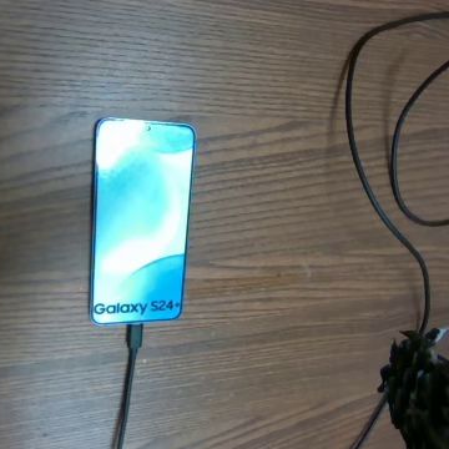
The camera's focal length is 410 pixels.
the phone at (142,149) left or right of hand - left
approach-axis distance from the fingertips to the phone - 22.2 centimeters
